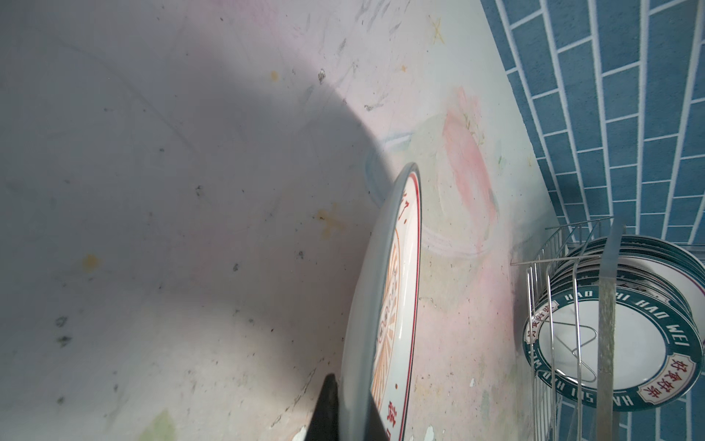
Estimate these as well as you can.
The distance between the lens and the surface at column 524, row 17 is 32.7 centimeters.
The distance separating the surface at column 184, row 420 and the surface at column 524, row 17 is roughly 51.7 centimeters.
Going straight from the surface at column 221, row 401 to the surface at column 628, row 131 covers 65.3 centimeters.
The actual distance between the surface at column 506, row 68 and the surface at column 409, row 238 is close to 38.7 centimeters.
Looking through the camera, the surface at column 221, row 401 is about 12.2 centimeters away.
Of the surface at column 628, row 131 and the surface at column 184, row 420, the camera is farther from the surface at column 628, row 131.
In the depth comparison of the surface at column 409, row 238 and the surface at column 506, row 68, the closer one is the surface at column 409, row 238.
